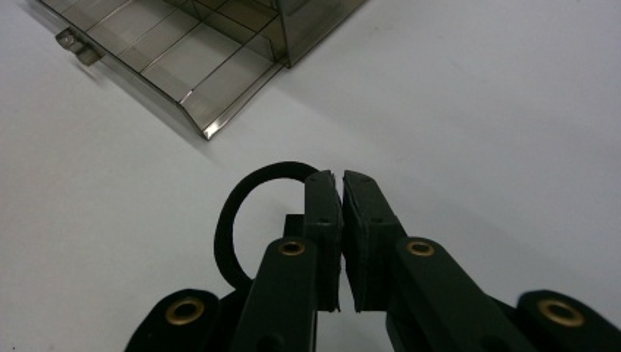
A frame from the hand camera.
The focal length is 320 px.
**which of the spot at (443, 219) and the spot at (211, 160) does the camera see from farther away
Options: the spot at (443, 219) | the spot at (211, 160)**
the spot at (211, 160)

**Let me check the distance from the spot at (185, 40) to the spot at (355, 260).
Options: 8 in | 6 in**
8 in

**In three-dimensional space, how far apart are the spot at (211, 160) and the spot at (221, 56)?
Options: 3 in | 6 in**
3 in

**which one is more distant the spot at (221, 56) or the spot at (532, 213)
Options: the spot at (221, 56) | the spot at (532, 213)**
the spot at (221, 56)

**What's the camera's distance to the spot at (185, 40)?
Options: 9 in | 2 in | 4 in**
9 in

